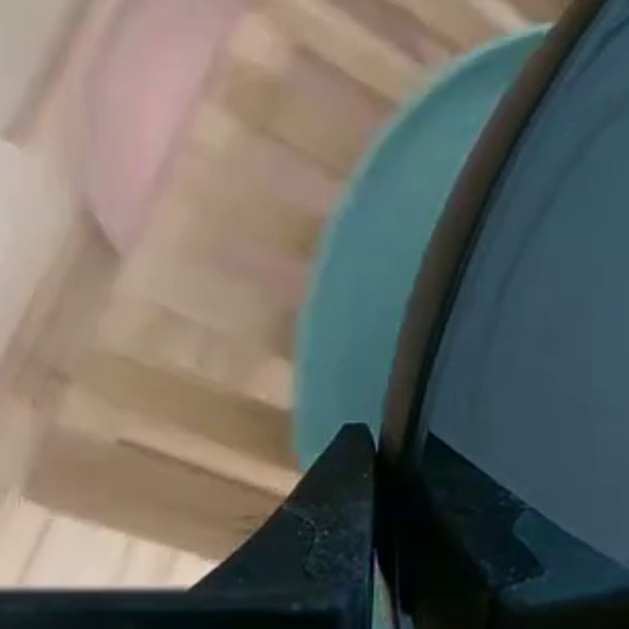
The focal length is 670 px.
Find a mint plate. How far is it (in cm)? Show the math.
Position in the image: (360, 313)
Endpoints: (298, 454), (468, 56)
Apparent size = √((468 − 298)² + (454 − 56)²) = 433 px
Real size ≈ 13.2 cm
Depth = focal length × real size / apparent size = 670 × 13.2 / 433 = 20.4 cm
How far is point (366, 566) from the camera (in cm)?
6.2
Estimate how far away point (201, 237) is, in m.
0.174
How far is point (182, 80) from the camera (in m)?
0.335
